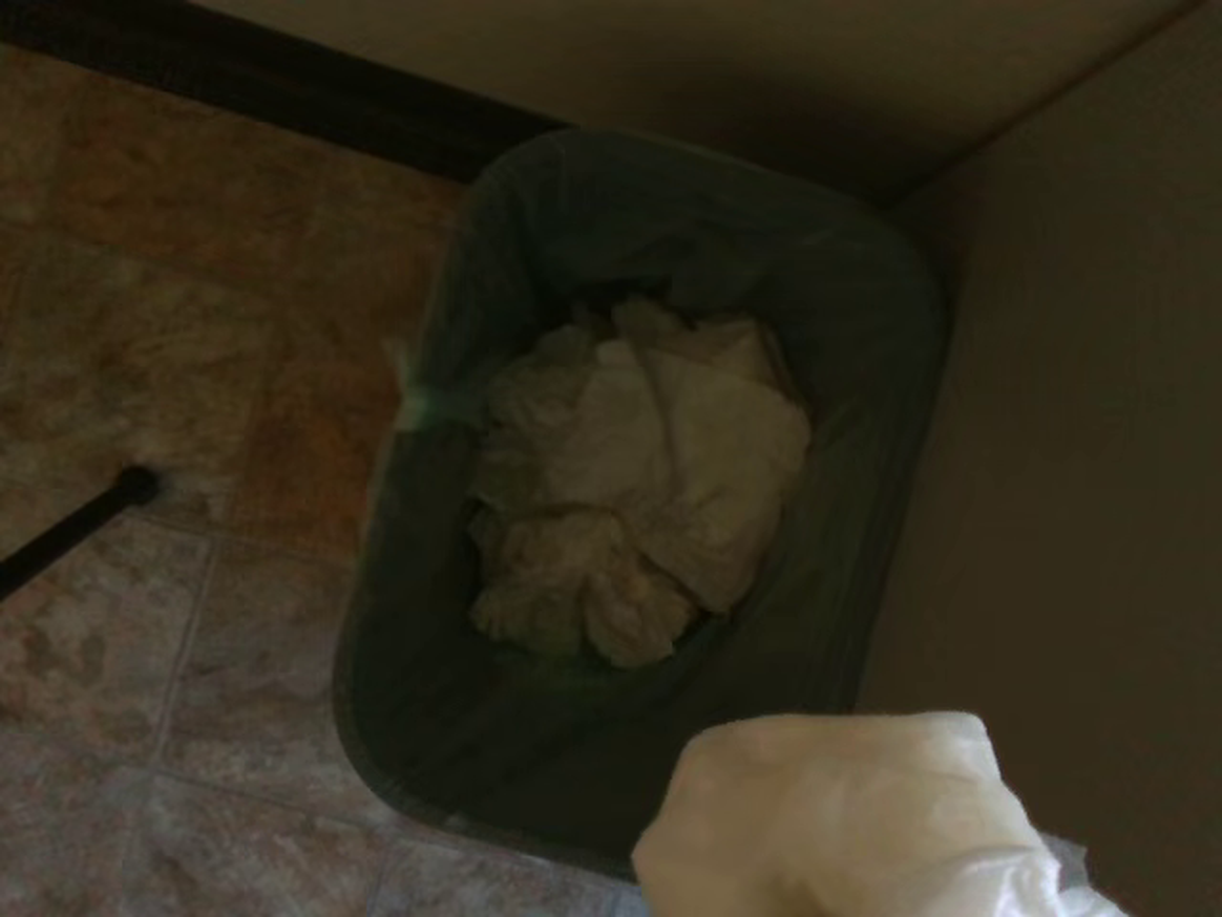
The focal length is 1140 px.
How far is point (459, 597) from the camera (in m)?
0.81
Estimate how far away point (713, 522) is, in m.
0.77
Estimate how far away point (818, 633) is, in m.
0.65
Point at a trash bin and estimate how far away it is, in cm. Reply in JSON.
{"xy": [485, 740], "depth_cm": 66.8}
